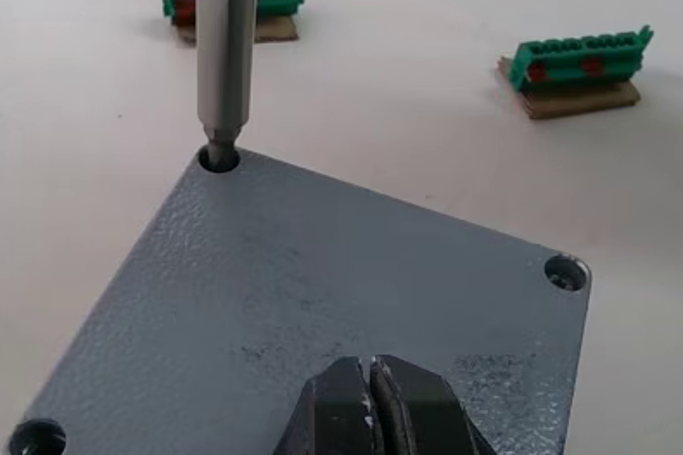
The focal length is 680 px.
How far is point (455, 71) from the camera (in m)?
0.26
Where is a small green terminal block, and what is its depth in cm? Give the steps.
Position in the image: (552, 63)
Edge pixels: (509, 70), (641, 52)
Span in pixels = sqrt((641 - 509)^2 + (70 - 52)^2) = 133 px
True span ≈ 4.9 cm
Depth = focal length * true span / span in pixels = 680 * 4.9 / 133 = 25.1 cm
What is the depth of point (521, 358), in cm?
11.1
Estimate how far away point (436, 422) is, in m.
0.07
